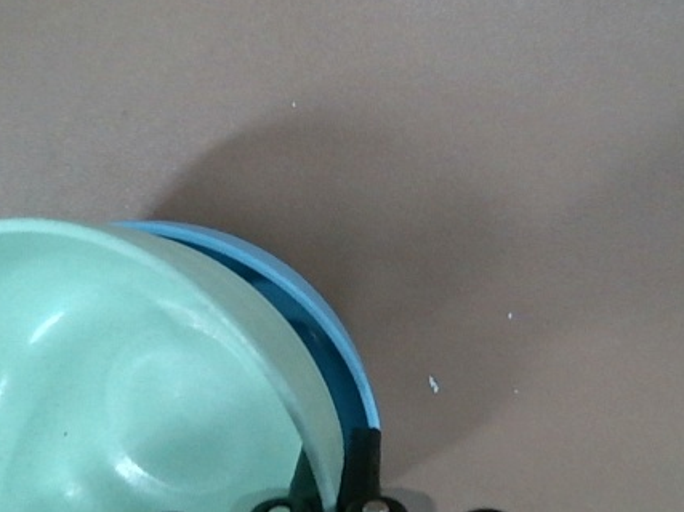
Input: Let me know the depth of the green bowl near x=77, y=396. Tell me briefly.
Output: The green bowl near x=77, y=396 is at a depth of 201 millimetres.
Input: Could you estimate how far the blue bowl near x=333, y=348 is from the camera? Tell me briefly.
Output: In this image, the depth of the blue bowl near x=333, y=348 is roughly 198 millimetres.
Input: How much greater is the camera distance to point x=34, y=168 than to point x=258, y=300? Tell me briefly.
Output: The range offset of point x=34, y=168 beyond point x=258, y=300 is 66 millimetres.
